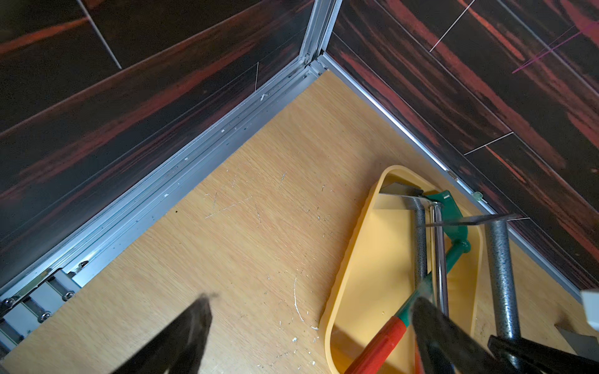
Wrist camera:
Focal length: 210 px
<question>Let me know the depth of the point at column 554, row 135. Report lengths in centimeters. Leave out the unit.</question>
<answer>38.0</answer>
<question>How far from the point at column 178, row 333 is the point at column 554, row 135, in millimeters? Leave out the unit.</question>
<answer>599</answer>
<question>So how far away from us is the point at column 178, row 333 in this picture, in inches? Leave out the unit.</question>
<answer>2.9</answer>
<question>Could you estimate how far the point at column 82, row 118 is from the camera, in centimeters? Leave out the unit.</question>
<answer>22.9</answer>
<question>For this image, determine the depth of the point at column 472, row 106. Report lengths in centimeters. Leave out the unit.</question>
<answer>43.2</answer>
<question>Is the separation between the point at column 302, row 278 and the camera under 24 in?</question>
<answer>Yes</answer>
